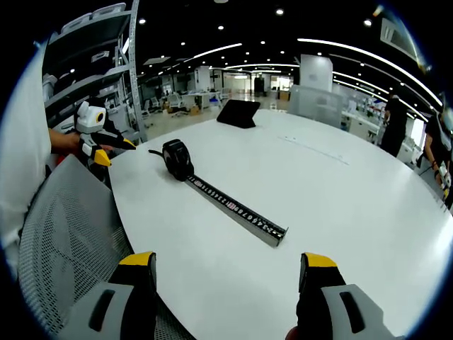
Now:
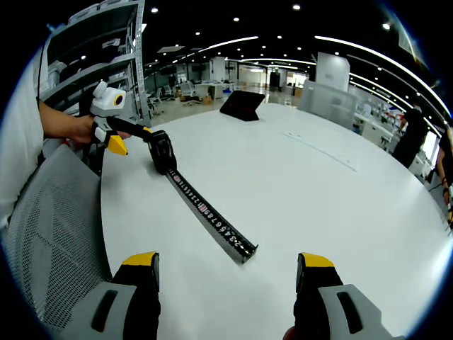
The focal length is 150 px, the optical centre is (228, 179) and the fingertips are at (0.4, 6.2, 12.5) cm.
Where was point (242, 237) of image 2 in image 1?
[273, 224]
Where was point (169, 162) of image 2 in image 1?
[187, 169]
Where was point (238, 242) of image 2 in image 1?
[270, 229]
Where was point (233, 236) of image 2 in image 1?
[265, 225]
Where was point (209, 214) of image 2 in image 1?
[239, 210]
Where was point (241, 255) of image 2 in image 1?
[276, 238]
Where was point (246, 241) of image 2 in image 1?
[277, 227]
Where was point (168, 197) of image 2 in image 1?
[191, 201]
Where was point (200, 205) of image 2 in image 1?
[228, 203]
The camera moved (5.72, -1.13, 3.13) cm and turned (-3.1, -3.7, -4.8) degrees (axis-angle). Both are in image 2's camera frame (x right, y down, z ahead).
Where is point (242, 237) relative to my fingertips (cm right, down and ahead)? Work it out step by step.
Match in image 1: (273, 224)
Lens distortion: too large to triangulate
Depth ≈ 18.0 cm
Right of the camera ≈ 1.7 cm
Down from the camera ≈ 7.4 cm
From the fingertips = (right, down, depth) - fingertips = (1.7, 7.4, 18.0) - (0.4, 6.2, 12.5) = (1.3, 1.2, 5.5) cm
Between the fingers? no
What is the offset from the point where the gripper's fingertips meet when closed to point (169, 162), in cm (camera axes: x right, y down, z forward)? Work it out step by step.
Match in image 1: (187, 169)
Lens distortion: too large to triangulate
Depth ≈ 29.8 cm
Right of the camera ≈ -12.5 cm
Down from the camera ≈ -3.6 cm
From the fingertips = (right, down, depth) - fingertips = (-12.5, -3.6, 29.8) - (0.4, 6.2, 12.5) = (-12.9, -9.8, 17.3) cm
Between the fingers? no
